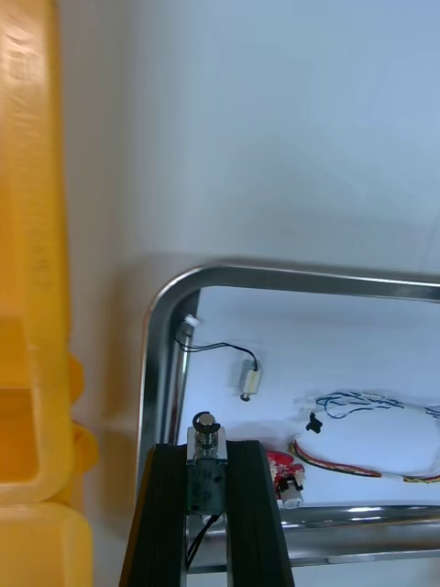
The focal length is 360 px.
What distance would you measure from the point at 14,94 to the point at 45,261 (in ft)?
0.184

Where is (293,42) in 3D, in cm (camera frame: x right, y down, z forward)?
(4.1, -12.1, 17.8)

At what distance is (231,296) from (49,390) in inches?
4.47

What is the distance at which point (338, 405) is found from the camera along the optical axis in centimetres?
27.2

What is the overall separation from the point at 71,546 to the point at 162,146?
0.729 ft

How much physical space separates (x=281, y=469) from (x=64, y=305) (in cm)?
21.7

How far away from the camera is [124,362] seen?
0.235 metres

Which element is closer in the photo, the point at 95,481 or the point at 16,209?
the point at 16,209

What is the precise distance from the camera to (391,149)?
204 mm

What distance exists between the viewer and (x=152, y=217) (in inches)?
7.93

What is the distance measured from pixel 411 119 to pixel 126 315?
199 mm

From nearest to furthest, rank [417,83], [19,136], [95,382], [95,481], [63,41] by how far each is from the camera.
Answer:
1. [19,136]
2. [63,41]
3. [417,83]
4. [95,382]
5. [95,481]

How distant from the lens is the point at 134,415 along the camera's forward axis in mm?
252

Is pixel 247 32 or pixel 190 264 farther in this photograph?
pixel 190 264

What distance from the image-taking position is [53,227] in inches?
5.10

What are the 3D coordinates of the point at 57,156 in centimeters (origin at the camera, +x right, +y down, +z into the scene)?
(-5.2, -4.4, 12.2)

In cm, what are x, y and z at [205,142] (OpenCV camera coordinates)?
(-0.3, -7.5, 19.0)

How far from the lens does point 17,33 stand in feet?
0.352

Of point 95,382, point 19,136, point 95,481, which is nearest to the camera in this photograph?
point 19,136

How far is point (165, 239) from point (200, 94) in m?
0.078

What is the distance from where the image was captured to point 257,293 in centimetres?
22.4

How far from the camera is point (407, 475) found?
316 mm
